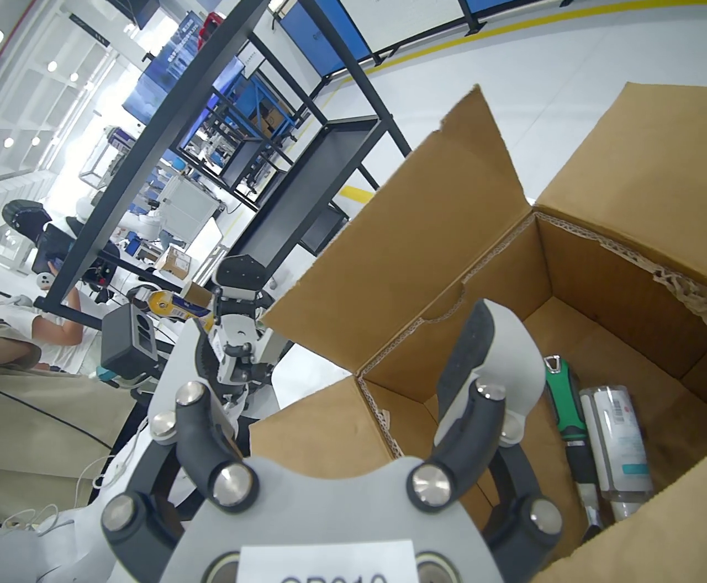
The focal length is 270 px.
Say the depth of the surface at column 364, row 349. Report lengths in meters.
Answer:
roughly 0.265 m
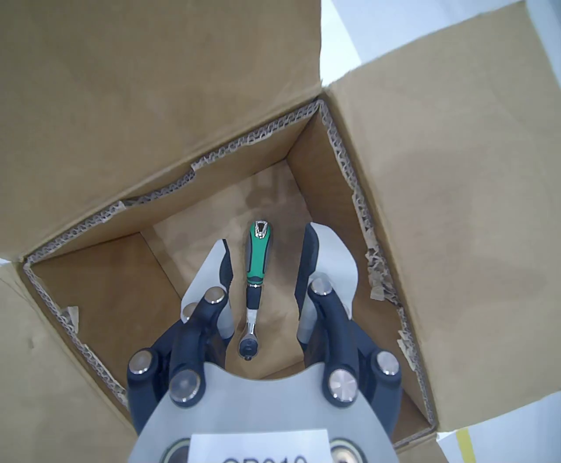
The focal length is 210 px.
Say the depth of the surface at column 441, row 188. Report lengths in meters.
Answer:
roughly 0.120 m
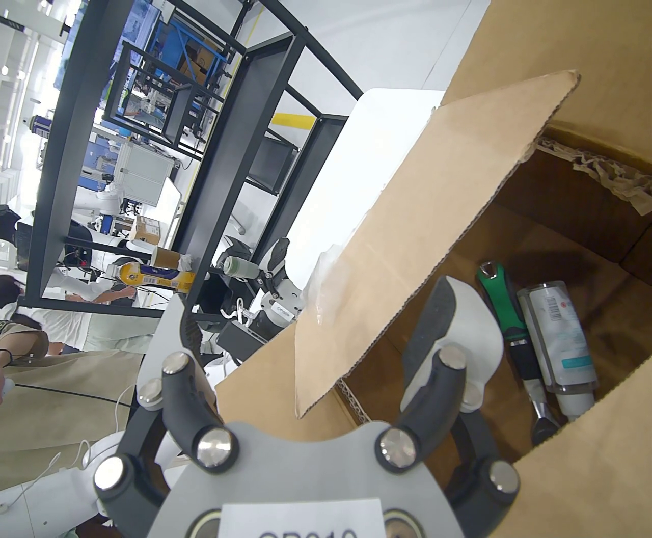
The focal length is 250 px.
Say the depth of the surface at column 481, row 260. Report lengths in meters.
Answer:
roughly 0.282 m
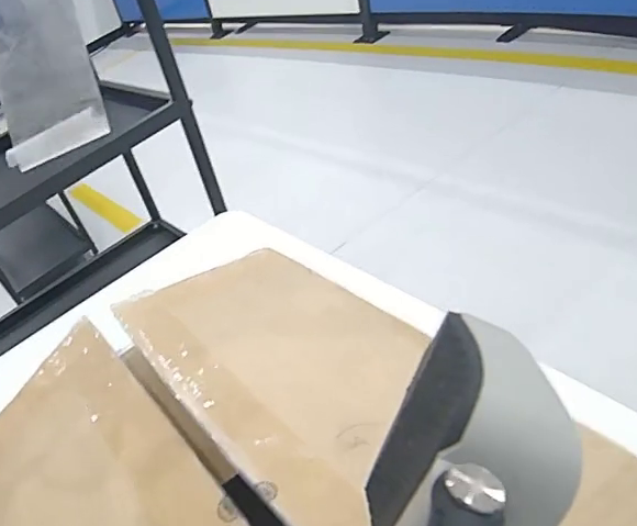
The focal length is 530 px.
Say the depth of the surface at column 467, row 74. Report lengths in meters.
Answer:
roughly 2.403 m
